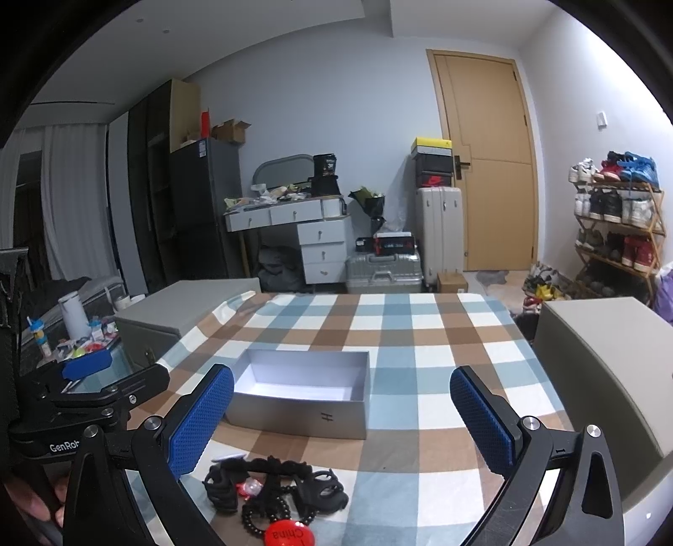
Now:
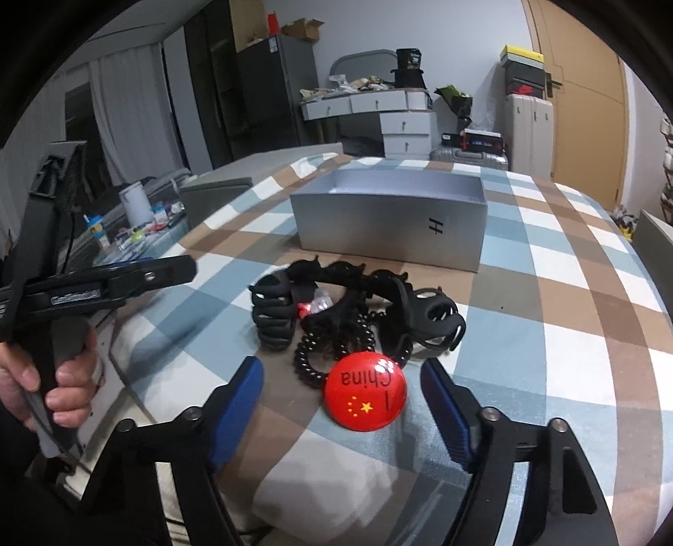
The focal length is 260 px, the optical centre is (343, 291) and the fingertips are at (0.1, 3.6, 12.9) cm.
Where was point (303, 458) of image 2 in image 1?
out of view
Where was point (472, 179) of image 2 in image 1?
[360, 356]
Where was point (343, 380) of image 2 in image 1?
[274, 536]
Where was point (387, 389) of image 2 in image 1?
[302, 539]
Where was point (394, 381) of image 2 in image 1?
[305, 534]
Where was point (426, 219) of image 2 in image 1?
[319, 413]
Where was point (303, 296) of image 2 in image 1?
[238, 479]
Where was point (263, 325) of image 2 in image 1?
[216, 502]
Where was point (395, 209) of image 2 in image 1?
[294, 408]
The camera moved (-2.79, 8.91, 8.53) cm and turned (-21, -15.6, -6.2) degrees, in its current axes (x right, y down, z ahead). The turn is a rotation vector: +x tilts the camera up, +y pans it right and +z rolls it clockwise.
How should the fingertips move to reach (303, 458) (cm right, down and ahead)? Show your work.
Same point in image 1: out of view, so can't triangulate
Depth by eye ≈ 11.2 cm
Right of the camera ≈ -2.0 cm
Down from the camera ≈ 8.5 cm
From the fingertips = (right, down, depth) − fingertips = (-2.0, 8.5, 11.2) − (0.1, 3.6, 12.9) = (-2.1, 4.9, -1.7) cm
Is that point where the fingertips would close? no
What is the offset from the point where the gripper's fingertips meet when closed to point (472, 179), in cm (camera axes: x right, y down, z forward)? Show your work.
Same point in image 1: (360, 356)
Lens distortion: too large to triangulate
Depth by eye ≈ 23.7 cm
Right of the camera ≈ 14.0 cm
Down from the camera ≈ -12.2 cm
From the fingertips = (right, down, depth) − fingertips = (14.0, -12.2, 23.7) − (0.1, 3.6, 12.9) = (13.9, -15.8, 10.8) cm
Is that point where the fingertips would close? no
